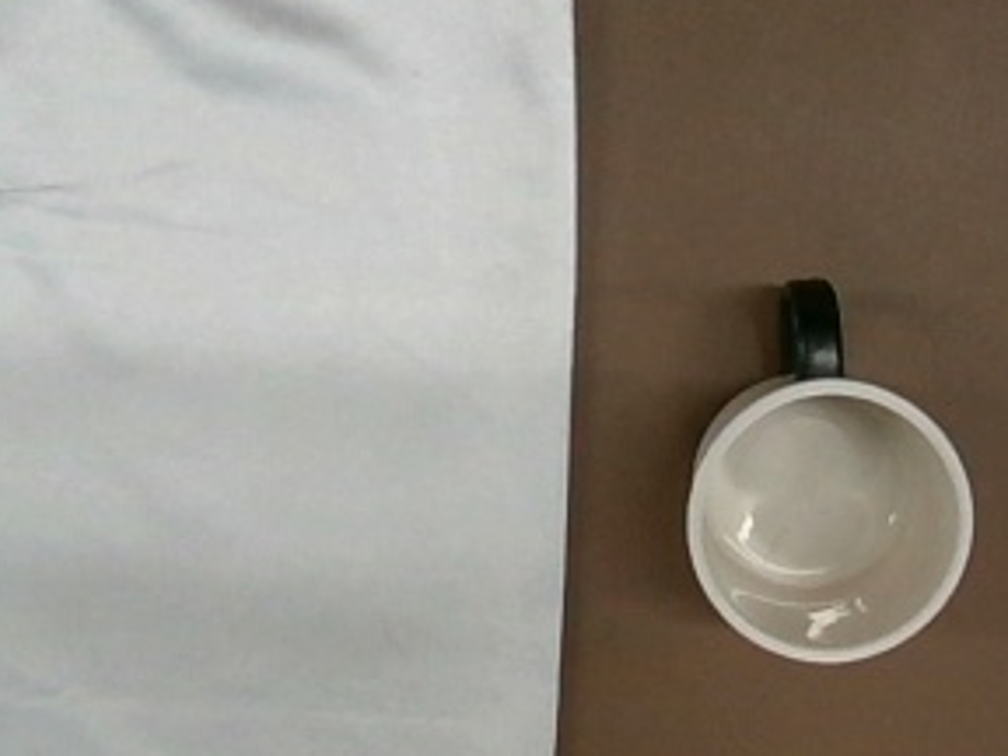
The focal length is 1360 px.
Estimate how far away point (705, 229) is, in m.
0.517
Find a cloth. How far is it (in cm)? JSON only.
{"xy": [57, 120], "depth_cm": 50.9}
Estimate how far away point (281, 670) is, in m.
0.542
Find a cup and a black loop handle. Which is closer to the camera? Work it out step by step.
Cup: at (834, 516), depth ≈ 53.1 cm
Black loop handle: at (810, 330), depth ≈ 48.0 cm
Depths: 48.0 < 53.1
Closer: black loop handle
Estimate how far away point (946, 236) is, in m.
0.517
